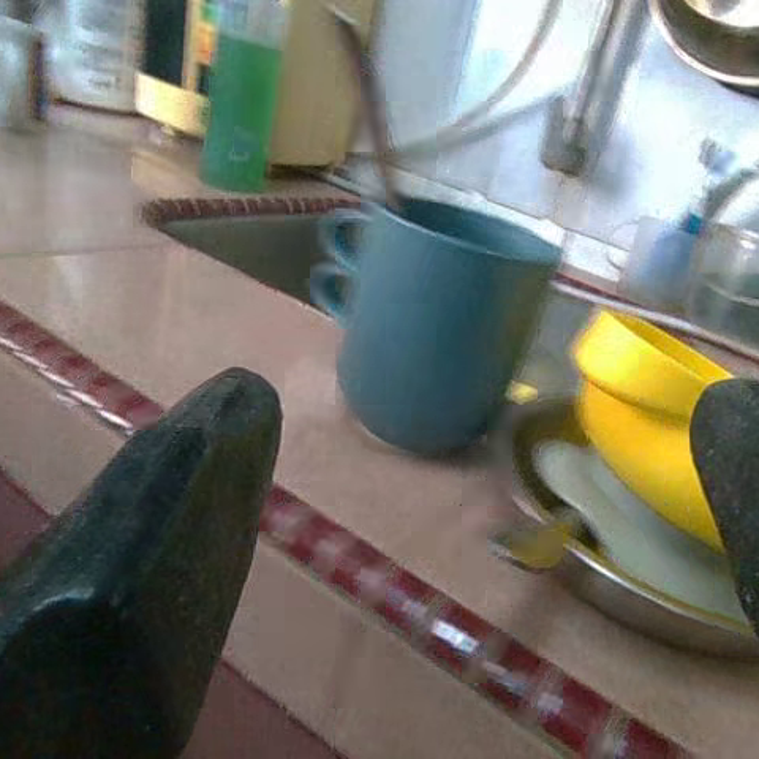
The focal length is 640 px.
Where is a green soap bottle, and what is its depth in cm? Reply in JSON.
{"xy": [252, 24], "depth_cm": 57.0}
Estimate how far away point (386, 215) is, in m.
0.250
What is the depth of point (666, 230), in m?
0.620
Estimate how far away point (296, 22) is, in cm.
65.5
